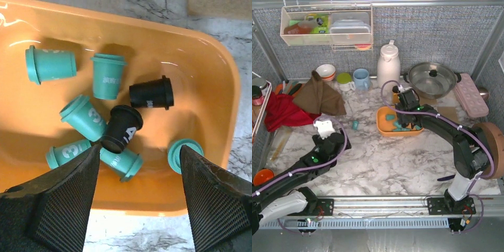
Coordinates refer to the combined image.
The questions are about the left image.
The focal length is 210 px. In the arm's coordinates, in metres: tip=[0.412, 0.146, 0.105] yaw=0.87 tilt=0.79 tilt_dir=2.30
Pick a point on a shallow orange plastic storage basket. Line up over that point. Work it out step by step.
Shallow orange plastic storage basket: pixel (225, 78)
Where the gripper would land: (130, 141)
Gap right in the picture ≈ 0.086 m
Gap up in the picture ≈ 0.058 m
Picture right, in the arm's axes = (cos(yaw), sin(yaw)) = (cos(0.87), sin(0.87)) = (0.645, 0.764)
Picture up, in the arm's axes = (-sin(yaw), cos(yaw)) = (-0.764, 0.645)
Move = gap right * picture right + gap up * picture up = 0.086 * (0.645, 0.764) + 0.058 * (-0.764, 0.645) = (0.011, 0.103) m
Goal = tip + move = (0.412, 0.146) + (0.011, 0.103) = (0.423, 0.249) m
Length of the move = sqrt(0.011^2 + 0.103^2) = 0.104 m
Lined up before the move (within 0.02 m)? 0.104 >= 0.02, so no
